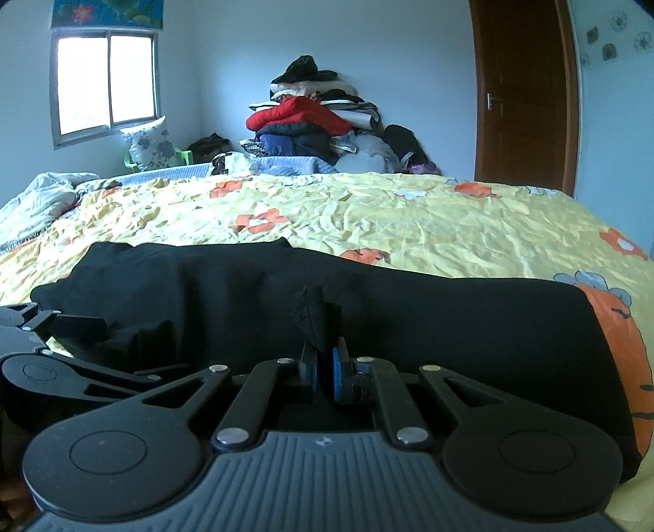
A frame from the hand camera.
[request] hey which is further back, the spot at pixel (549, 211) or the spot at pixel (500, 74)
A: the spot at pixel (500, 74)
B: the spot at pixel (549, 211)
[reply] A
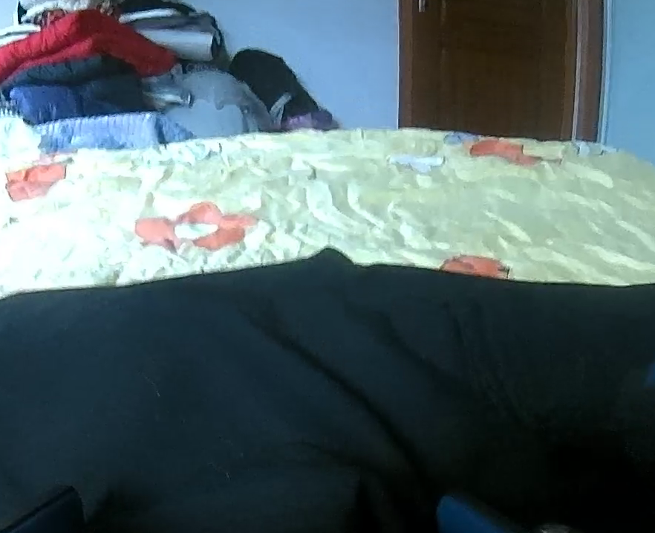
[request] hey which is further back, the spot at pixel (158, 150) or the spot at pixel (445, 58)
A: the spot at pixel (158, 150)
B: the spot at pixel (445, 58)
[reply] B
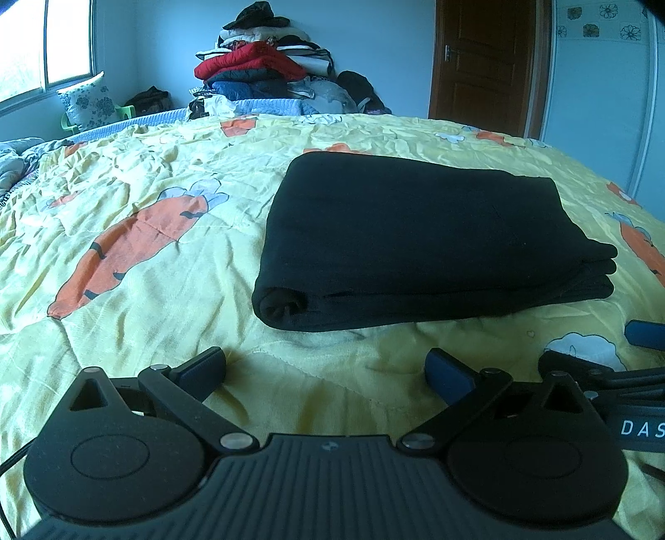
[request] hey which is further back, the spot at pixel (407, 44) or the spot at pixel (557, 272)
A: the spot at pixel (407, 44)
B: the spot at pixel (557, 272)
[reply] A
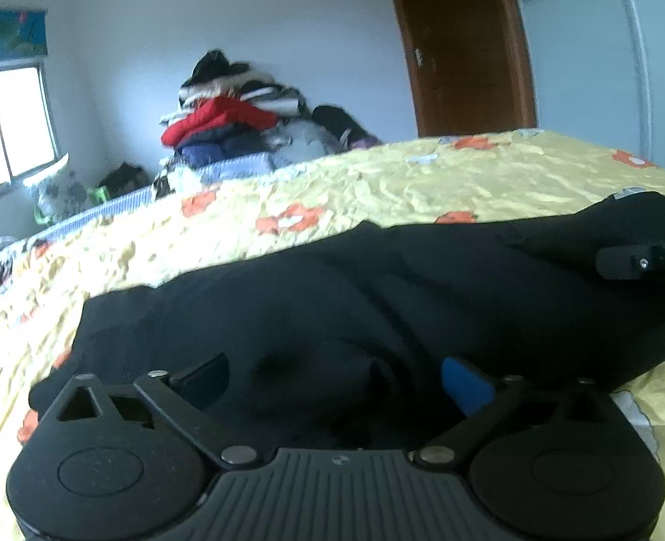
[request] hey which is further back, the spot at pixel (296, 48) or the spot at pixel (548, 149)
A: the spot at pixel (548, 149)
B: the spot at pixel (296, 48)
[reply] B
